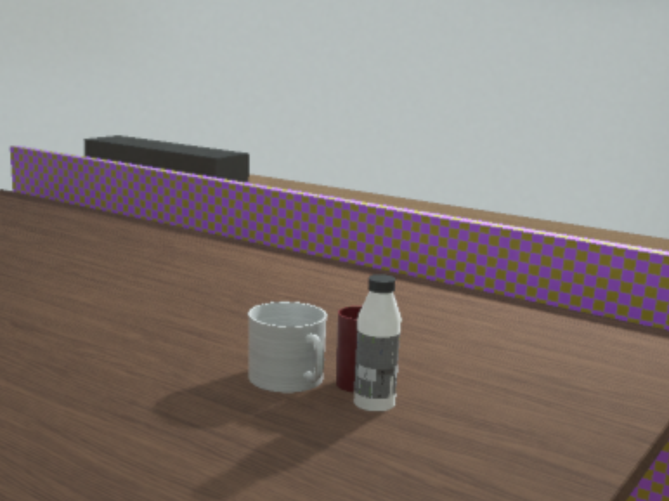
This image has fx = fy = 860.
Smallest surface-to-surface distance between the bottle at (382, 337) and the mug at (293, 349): 3.6 centimeters
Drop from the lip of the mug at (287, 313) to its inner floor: 7.7 centimeters
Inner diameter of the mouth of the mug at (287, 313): 9.0 centimeters
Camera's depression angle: 14°
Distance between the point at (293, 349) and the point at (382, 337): 11.2 centimeters
